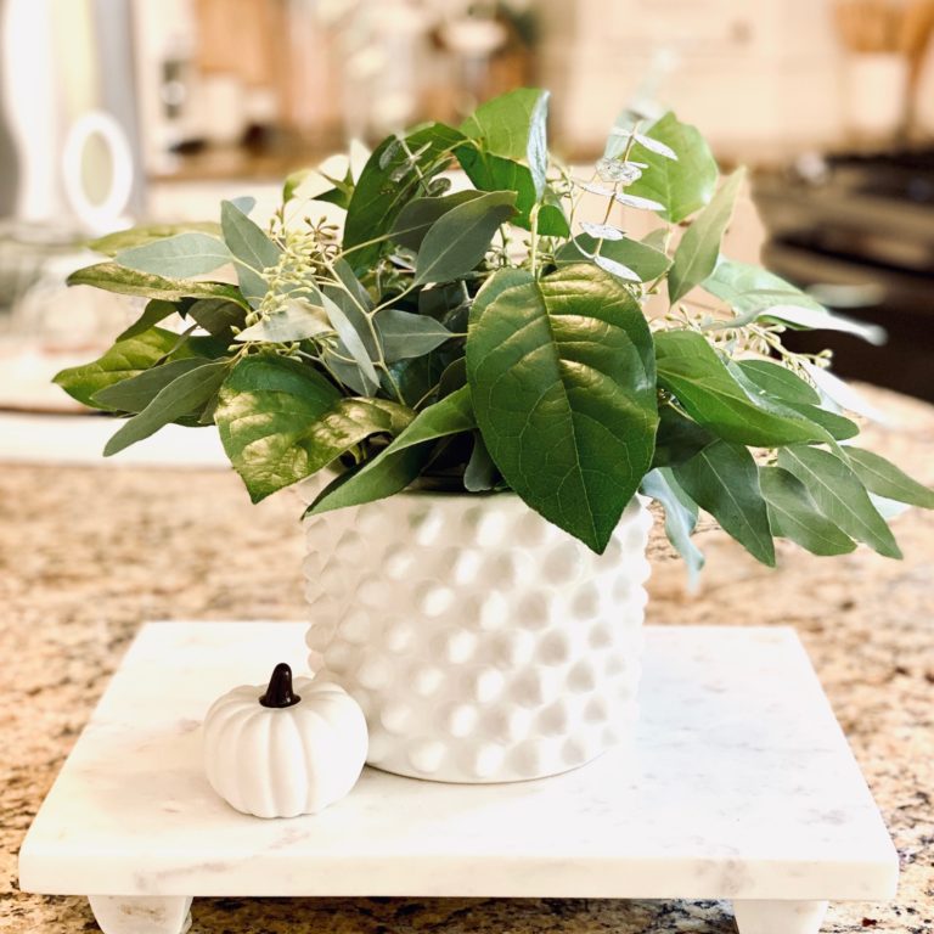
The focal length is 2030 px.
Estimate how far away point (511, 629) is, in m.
0.84
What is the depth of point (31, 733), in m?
1.02
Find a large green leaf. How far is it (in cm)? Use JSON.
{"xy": [564, 393], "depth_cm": 75.2}
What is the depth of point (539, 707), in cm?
85.0
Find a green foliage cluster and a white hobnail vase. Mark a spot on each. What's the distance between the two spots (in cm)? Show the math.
Green foliage cluster: at (501, 344), depth ≈ 75.5 cm
White hobnail vase: at (477, 634), depth ≈ 83.6 cm
Offset in the image plane ≈ 11.5 cm
Depth offset = 83.6 - 75.5 = 8.1 cm
Straight-line distance = √(offset in the image plane² + depth offset²) = √(11.5² + 8.1²) = 14.1 cm
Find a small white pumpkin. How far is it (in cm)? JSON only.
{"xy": [285, 746], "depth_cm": 81.2}
